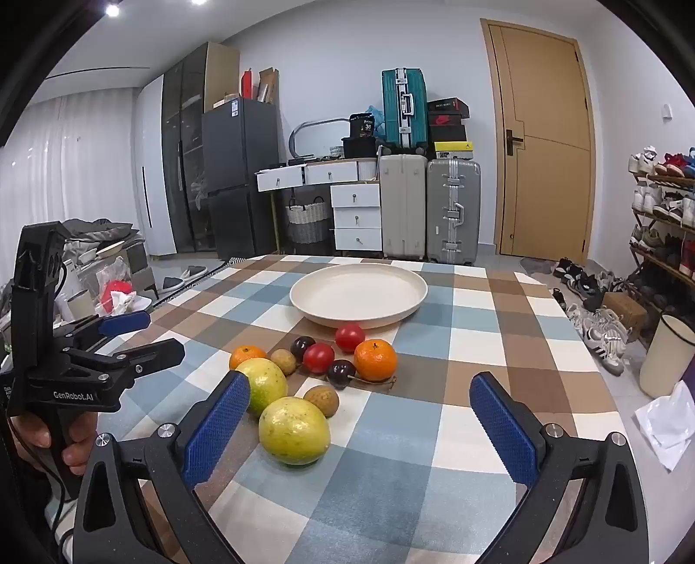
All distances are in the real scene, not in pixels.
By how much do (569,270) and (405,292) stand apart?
5.871 feet

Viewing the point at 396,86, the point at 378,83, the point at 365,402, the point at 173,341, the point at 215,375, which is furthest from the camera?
the point at 378,83

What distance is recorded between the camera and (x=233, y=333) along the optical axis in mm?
329

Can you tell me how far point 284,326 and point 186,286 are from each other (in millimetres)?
1846

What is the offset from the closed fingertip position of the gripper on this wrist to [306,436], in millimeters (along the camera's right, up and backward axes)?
(-34, -46, -16)

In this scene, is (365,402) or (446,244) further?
(446,244)

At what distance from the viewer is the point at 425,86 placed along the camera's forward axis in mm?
1318

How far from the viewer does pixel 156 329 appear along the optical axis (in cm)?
33.9

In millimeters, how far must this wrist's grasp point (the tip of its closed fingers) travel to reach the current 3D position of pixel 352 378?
110

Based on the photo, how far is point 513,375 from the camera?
0.753 ft

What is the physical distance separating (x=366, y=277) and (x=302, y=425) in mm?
334

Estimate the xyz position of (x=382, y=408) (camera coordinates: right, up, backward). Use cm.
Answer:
(1.9, -9.1, -21.4)

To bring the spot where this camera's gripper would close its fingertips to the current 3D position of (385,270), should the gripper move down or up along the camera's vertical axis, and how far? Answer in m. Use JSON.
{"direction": "up", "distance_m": 0.088}

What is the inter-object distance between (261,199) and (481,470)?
2.242 metres

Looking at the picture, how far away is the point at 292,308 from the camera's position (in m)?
0.385

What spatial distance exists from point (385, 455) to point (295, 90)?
8.704 feet

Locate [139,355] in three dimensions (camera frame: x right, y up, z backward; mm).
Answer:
(-141, -35, -124)

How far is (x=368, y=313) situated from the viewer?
360 mm

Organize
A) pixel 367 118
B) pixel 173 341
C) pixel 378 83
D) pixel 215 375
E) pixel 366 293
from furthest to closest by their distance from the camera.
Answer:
pixel 378 83 > pixel 367 118 > pixel 366 293 > pixel 215 375 > pixel 173 341

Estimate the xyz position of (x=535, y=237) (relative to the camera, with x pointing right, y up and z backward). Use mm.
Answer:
(1460, 528, -1831)

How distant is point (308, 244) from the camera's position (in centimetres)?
196.3

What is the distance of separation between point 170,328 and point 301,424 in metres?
0.329

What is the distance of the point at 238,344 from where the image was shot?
1.007 ft

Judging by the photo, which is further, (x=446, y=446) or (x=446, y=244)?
(x=446, y=244)

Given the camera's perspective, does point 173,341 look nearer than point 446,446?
Yes

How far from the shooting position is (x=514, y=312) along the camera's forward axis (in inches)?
13.44

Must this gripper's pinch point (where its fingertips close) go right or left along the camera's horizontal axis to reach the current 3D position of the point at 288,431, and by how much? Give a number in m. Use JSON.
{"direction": "left", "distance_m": 0.045}
